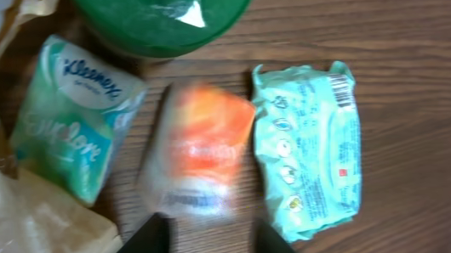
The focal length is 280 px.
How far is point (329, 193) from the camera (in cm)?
19.2
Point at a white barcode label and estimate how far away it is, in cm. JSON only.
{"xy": [338, 79], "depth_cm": 19.1}
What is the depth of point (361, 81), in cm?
22.1
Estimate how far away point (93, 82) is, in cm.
13.2
